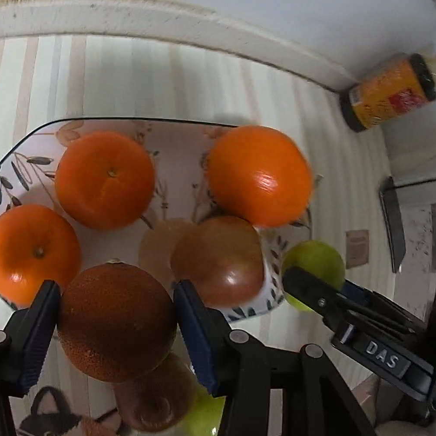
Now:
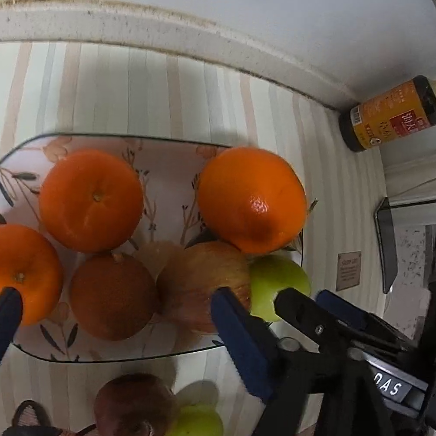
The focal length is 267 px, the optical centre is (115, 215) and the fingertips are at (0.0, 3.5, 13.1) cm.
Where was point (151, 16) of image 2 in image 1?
[152, 7]
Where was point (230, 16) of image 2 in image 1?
[228, 5]
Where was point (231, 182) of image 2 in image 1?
[239, 159]
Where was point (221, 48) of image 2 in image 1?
[220, 35]
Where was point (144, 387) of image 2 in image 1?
[162, 365]
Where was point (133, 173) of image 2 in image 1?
[144, 152]
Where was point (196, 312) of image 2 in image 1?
[212, 285]
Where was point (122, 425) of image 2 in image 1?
[142, 403]
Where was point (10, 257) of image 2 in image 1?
[29, 235]
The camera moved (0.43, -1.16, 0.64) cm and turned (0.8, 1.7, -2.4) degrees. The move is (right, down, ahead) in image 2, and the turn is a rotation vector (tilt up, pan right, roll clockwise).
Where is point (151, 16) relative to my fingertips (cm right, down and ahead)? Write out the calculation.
Match in image 1: (152, 7)
Lens distortion: too large to triangulate
Depth ≈ 18.3 cm
Right of the camera ≈ 3.1 cm
Down from the camera ≈ -17.3 cm
Offset = (right, down, depth) - fingertips = (3.1, -17.3, 18.3) - (0.0, 3.5, 13.1) = (3.1, -20.8, 5.2) cm
Between the fingers? no
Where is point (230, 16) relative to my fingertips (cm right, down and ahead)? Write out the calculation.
Match in image 1: (228, 5)
Lens distortion: too large to triangulate
Depth ≈ 17.7 cm
Right of the camera ≈ 10.6 cm
Down from the camera ≈ -18.2 cm
Offset = (right, down, depth) - fingertips = (10.6, -18.2, 17.7) - (0.0, 3.5, 13.1) = (10.6, -21.7, 4.6) cm
Between the fingers? no
